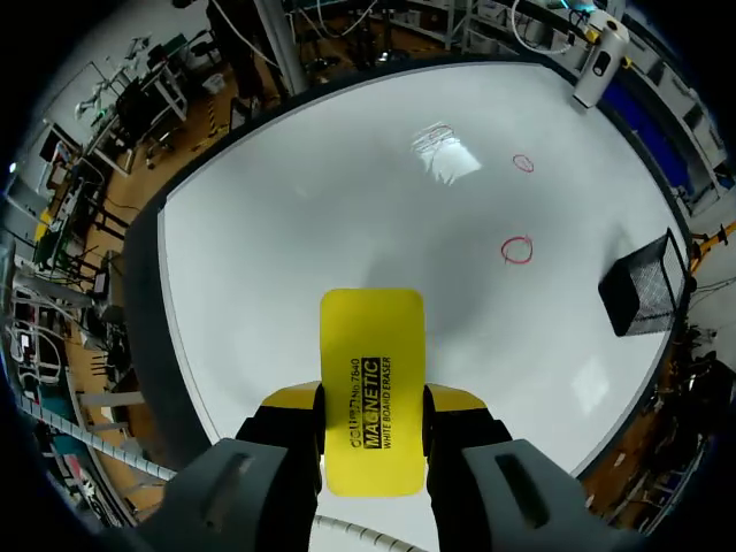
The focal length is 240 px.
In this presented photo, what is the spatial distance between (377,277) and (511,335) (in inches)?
4.94

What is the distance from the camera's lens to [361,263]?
8.04 inches

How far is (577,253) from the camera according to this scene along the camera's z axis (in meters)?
0.19

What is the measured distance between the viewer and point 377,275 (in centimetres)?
20.1

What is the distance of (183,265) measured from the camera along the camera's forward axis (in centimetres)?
22.1

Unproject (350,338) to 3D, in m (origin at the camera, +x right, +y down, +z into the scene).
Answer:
(-0.010, 0.024, 0.098)

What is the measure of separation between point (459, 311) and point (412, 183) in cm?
12.8

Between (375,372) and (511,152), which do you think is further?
(511,152)

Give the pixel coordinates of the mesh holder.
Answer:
[643, 281]

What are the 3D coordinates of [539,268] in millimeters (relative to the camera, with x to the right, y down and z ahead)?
(157, -12, 191)

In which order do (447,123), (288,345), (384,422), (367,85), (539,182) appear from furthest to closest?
(367,85), (447,123), (539,182), (288,345), (384,422)

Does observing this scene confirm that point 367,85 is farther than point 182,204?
Yes

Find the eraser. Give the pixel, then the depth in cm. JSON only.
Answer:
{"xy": [372, 384], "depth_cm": 9.4}

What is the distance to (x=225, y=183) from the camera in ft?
0.80

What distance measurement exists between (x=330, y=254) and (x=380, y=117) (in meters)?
0.19

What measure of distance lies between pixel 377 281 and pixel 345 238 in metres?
0.05

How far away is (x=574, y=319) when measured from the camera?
0.577 feet

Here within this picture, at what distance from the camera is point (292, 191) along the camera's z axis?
22.9 centimetres

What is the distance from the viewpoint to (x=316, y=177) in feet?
0.76
